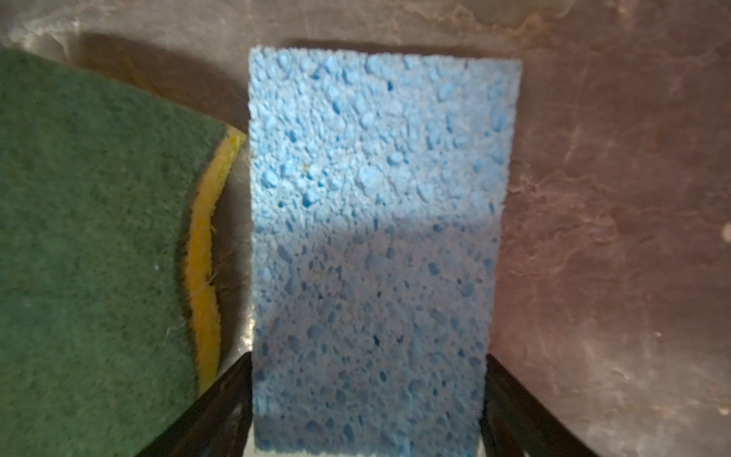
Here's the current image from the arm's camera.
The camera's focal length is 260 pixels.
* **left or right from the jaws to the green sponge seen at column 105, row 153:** left
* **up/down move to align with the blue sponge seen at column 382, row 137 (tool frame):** up by 7.5 cm
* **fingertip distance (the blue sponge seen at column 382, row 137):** 7.6 cm
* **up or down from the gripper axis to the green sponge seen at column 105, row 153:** up
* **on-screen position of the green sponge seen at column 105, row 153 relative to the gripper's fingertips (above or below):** above
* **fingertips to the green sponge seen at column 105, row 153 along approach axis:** 0.5 cm
